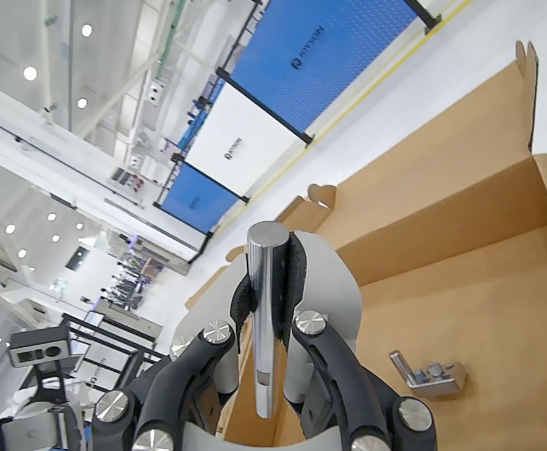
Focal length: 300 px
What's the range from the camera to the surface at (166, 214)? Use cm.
I'd estimate 451.0 cm.
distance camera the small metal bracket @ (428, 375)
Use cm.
Maybe 21.8 cm.
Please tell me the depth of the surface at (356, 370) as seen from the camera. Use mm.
It's 70 mm away.
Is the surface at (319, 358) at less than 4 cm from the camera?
No.
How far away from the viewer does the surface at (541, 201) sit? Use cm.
About 20.7 cm.
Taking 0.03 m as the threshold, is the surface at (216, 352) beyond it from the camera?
Yes.
